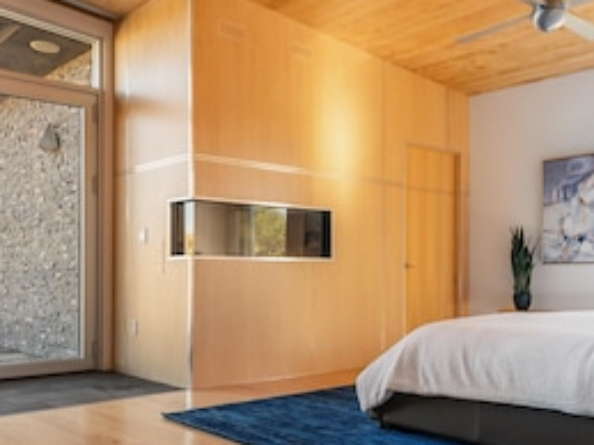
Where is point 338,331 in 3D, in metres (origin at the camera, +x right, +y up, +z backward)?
(0.36, -0.98, -5.61)

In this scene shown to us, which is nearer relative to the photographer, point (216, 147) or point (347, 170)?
point (216, 147)

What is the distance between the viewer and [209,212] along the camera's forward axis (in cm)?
480

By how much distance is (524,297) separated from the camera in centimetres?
635

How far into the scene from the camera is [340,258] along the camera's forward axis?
5.70 meters

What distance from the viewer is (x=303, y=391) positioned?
4534 millimetres

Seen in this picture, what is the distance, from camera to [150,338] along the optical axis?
501cm

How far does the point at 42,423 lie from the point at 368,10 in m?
3.85

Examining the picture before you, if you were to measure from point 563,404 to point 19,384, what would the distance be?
382 centimetres

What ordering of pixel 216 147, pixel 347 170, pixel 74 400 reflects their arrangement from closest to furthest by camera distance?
pixel 74 400 < pixel 216 147 < pixel 347 170

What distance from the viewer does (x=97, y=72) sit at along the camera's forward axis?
565 centimetres

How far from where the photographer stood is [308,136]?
5.53 meters

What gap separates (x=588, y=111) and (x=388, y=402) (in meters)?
4.27

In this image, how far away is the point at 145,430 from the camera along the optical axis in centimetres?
337

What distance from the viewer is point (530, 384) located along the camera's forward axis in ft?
9.17

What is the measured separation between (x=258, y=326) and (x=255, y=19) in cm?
241

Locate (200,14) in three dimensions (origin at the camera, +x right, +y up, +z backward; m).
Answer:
(-0.71, 1.50, -4.87)

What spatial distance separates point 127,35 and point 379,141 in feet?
8.01

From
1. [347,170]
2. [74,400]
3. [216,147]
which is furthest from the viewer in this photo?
[347,170]

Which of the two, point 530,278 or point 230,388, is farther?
point 530,278

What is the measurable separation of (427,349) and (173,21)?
10.5ft

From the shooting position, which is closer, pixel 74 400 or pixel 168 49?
pixel 74 400

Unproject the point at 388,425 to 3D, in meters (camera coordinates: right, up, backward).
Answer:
(0.49, -1.11, -3.40)
